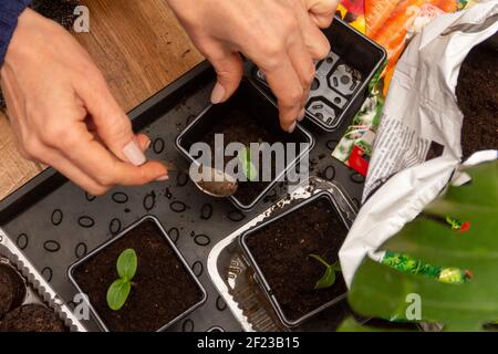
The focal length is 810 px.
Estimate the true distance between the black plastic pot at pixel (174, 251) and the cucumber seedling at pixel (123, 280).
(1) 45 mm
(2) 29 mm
1
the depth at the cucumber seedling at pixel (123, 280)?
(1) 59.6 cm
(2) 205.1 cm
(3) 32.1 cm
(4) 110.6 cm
1
